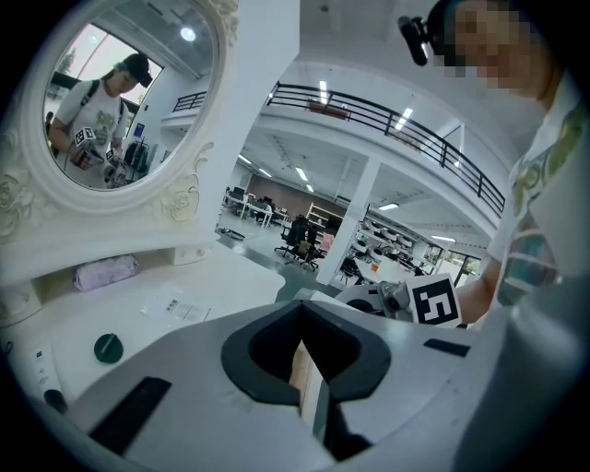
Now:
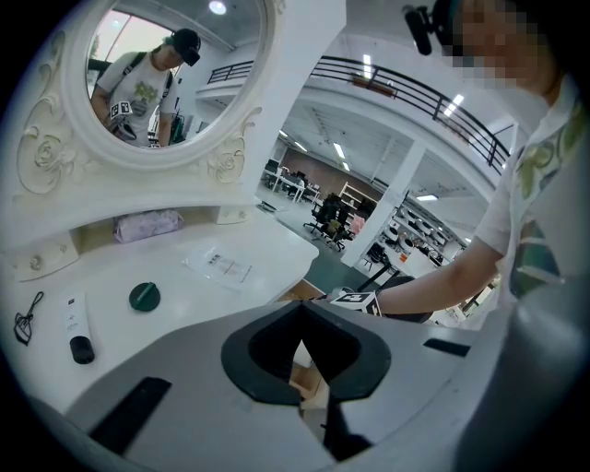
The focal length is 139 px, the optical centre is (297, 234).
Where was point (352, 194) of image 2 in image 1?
[319, 214]
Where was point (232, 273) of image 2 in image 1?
[191, 318]
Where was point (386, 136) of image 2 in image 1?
[343, 156]
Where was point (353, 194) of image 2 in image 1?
[319, 213]
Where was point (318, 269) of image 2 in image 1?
[294, 293]
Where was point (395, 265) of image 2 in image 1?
[366, 276]
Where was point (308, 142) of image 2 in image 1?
[271, 168]
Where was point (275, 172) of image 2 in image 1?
[241, 200]
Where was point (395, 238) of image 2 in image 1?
[364, 249]
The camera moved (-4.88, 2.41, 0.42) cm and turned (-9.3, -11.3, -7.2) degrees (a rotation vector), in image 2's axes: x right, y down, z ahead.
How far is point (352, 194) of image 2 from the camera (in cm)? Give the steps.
Match in image 1: (319, 214)
Lens distortion: small
Without the rotation = (319, 214) rotated by (9.3, 11.3, 7.2) degrees = (354, 193)
Parallax in x = 354 − 352 = 2 px, too small to triangulate
Depth ≈ 405.4 cm
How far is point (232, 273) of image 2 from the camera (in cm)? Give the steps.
Match in image 1: (191, 318)
Lens distortion: too large to triangulate
Depth ≈ 29.4 cm
